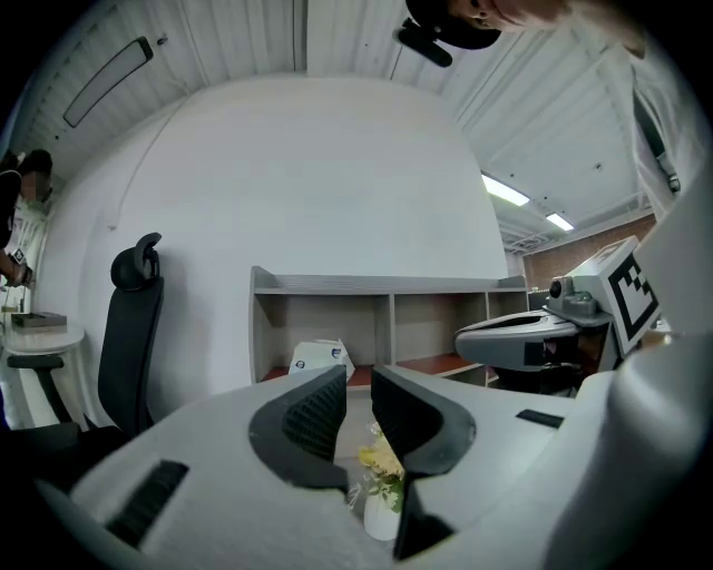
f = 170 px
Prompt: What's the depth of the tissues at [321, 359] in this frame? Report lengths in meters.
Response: About 0.351 meters.

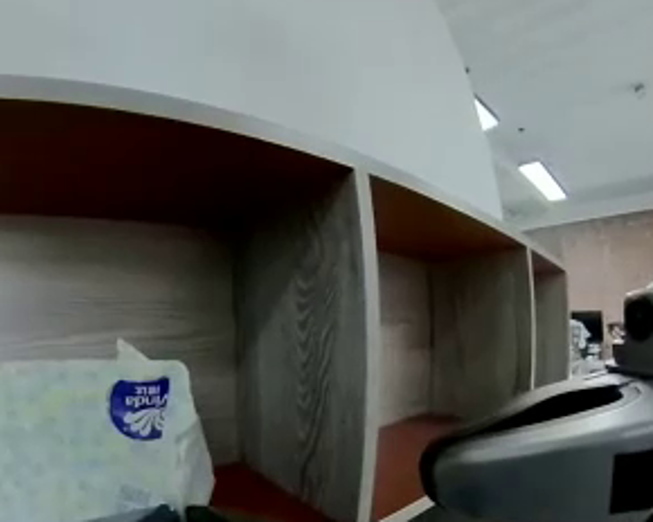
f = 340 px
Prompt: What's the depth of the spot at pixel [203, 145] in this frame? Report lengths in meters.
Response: About 0.151 meters.

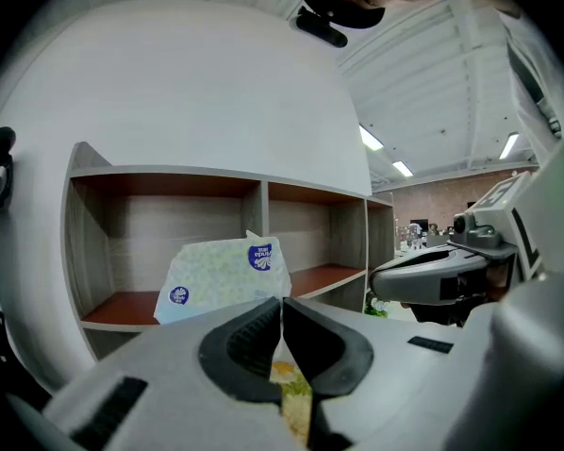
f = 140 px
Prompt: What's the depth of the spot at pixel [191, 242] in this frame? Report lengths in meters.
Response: About 0.269 meters.

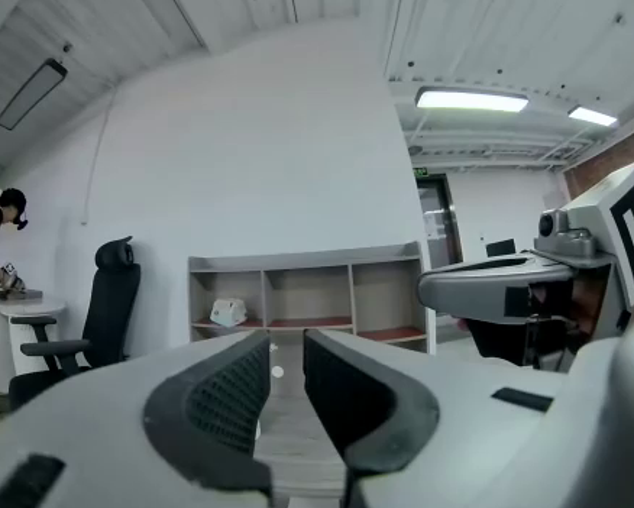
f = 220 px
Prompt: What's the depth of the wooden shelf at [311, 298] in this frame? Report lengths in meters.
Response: About 0.869 meters.

